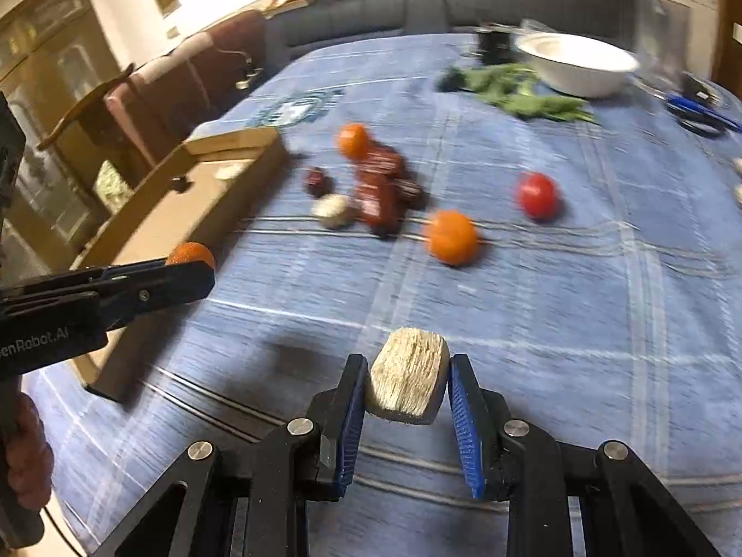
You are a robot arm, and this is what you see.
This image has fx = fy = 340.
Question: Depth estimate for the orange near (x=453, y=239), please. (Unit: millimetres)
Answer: Its depth is about 190 millimetres.

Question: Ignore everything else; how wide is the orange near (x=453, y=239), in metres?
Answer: Roughly 0.033 metres.

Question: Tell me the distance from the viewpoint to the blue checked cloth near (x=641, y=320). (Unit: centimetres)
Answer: Depth: 15.5 centimetres.

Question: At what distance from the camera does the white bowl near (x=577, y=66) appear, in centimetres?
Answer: Estimated at 25.9 centimetres.

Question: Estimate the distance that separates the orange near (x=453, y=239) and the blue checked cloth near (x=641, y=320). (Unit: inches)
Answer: About 4.8 inches apart.

